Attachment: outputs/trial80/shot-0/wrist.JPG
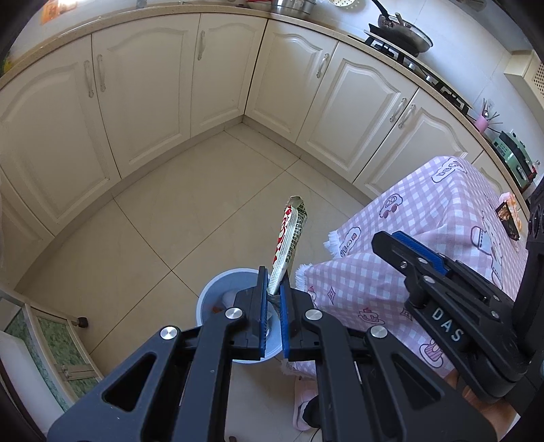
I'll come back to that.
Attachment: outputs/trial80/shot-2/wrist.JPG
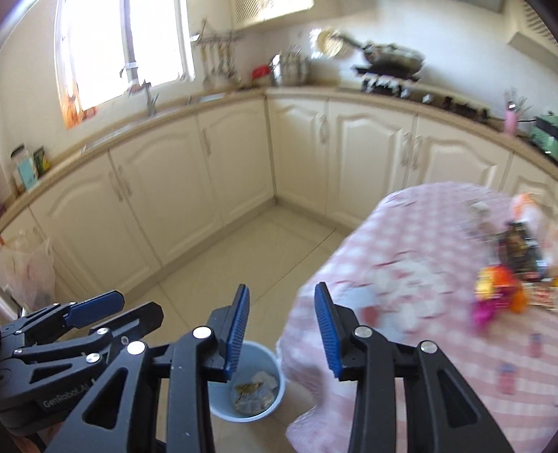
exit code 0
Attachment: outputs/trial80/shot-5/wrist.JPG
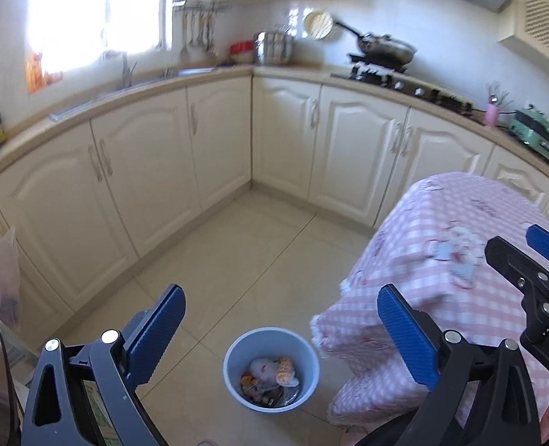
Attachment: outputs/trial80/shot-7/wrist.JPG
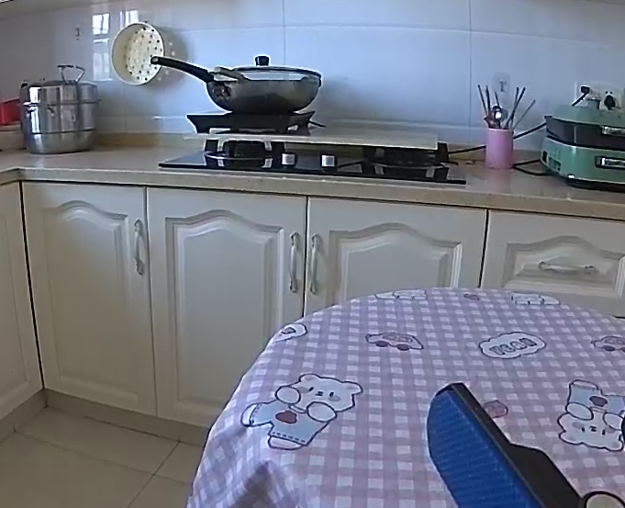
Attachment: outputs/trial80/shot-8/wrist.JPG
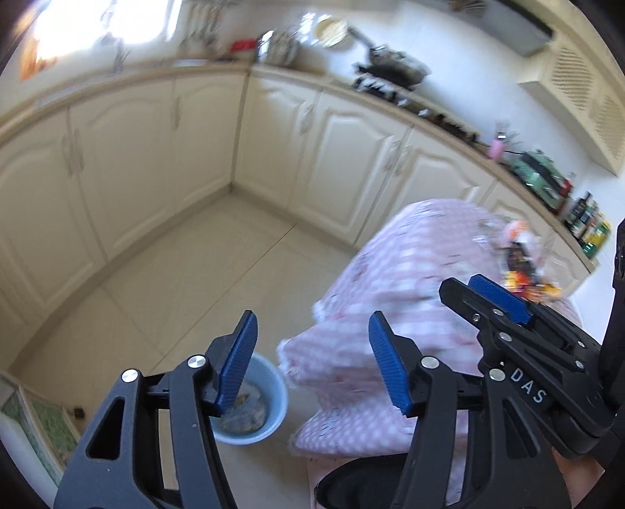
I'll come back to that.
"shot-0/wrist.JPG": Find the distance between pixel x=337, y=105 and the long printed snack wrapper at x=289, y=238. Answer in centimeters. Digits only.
101.4

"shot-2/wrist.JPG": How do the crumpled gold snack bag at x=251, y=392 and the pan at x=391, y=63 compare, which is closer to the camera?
crumpled gold snack bag

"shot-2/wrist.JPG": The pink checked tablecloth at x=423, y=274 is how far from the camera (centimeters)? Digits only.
18.0

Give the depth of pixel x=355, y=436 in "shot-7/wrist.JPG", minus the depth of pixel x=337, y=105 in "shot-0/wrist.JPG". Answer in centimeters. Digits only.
-40.2

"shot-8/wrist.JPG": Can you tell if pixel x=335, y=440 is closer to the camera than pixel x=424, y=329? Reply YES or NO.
NO

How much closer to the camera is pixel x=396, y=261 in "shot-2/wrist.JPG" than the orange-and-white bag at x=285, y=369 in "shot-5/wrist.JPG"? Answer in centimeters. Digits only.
45.4

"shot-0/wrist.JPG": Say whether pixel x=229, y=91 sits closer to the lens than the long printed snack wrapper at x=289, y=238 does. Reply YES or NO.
NO

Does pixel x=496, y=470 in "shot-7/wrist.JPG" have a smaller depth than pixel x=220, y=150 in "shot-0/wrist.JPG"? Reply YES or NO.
YES

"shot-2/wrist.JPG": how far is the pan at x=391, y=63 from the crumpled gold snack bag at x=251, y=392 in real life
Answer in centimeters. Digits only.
147.8

